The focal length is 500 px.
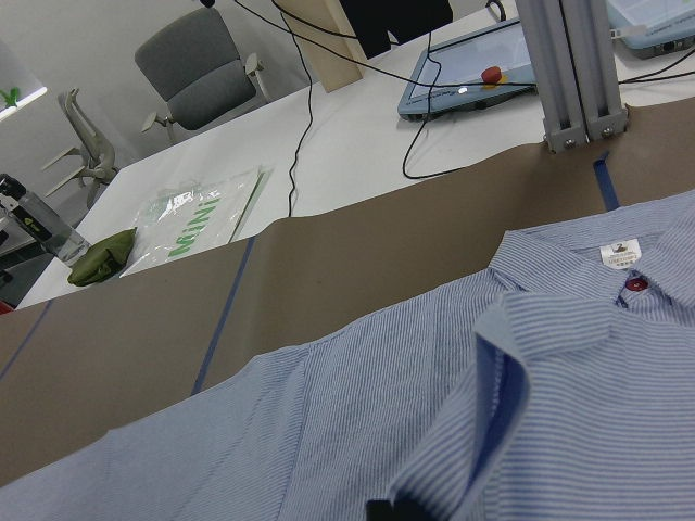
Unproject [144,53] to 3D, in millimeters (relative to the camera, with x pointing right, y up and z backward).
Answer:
(-896, 903, -2205)

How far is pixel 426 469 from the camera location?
0.18 meters

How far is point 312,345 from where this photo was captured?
0.46 m

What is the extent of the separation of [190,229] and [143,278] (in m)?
0.29

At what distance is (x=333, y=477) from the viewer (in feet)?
1.17

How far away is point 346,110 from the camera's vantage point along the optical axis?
1.03 metres

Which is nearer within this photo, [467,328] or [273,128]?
[467,328]

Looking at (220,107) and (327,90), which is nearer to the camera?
(327,90)

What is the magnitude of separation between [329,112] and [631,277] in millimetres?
814

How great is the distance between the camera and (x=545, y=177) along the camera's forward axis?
0.47 metres

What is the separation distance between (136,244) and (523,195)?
0.85 m

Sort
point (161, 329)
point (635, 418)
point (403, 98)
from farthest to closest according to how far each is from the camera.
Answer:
point (403, 98) > point (161, 329) > point (635, 418)

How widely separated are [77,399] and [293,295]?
287 mm

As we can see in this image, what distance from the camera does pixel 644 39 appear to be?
0.67 m

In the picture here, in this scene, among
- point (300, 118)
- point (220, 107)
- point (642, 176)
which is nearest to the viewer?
point (642, 176)

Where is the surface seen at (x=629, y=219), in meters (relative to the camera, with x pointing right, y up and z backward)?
(0.218, 0.030, -0.390)

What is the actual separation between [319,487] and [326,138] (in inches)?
29.37

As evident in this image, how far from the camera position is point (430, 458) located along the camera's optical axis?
0.18m

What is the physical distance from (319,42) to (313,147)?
24.8cm

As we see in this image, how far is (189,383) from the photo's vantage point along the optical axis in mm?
503

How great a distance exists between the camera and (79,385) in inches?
23.40

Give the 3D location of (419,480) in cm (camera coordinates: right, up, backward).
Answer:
(2.5, -7.7, -17.5)

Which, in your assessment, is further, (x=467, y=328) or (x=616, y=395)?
(x=467, y=328)
